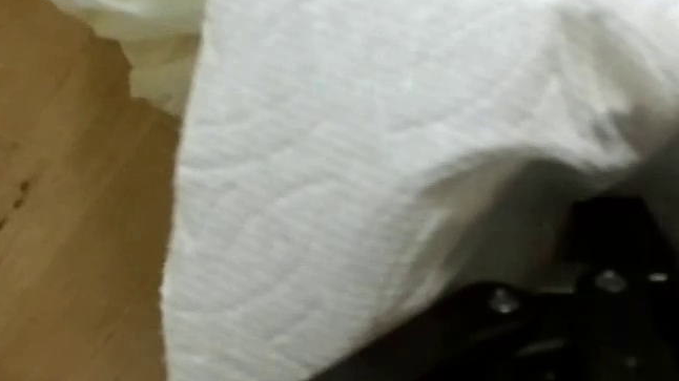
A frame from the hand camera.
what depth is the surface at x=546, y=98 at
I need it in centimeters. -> 11.2 cm.
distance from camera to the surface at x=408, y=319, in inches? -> About 4.6 in.
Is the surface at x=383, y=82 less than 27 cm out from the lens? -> yes
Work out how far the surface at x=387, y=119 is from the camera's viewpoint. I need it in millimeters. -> 114 mm or so.
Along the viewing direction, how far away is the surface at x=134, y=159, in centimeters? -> Its depth is about 21.3 cm.
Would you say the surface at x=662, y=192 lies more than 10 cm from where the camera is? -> yes
